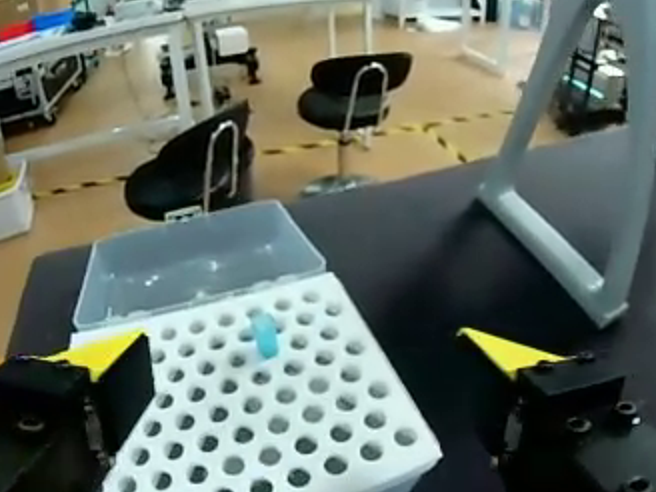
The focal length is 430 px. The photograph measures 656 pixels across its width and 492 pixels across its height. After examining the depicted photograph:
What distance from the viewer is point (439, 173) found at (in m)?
0.393

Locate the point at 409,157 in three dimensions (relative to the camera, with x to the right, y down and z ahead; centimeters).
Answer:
(38.1, -40.7, 192.9)

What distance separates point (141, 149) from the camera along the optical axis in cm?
203.5

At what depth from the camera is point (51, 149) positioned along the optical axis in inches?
66.38

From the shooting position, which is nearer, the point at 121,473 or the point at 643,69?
the point at 121,473

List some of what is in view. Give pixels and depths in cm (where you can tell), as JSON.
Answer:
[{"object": "stand", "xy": [601, 81]}, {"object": "tip box", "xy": [263, 431], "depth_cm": 14.2}]

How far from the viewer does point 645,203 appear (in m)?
0.204

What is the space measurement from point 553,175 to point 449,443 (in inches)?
11.97

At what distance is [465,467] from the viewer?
0.187 m

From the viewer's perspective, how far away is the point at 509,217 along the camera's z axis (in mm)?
324

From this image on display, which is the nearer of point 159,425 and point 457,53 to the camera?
point 159,425

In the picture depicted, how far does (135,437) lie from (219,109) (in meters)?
2.583

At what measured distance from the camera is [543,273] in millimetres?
288

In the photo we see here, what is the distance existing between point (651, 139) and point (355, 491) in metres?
0.229

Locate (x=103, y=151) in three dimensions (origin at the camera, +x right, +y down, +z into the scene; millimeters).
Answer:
(-1224, -487, 2041)

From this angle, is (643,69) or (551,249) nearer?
(643,69)

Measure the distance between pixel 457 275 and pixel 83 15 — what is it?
166.2 cm

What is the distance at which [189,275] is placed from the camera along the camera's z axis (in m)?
0.273
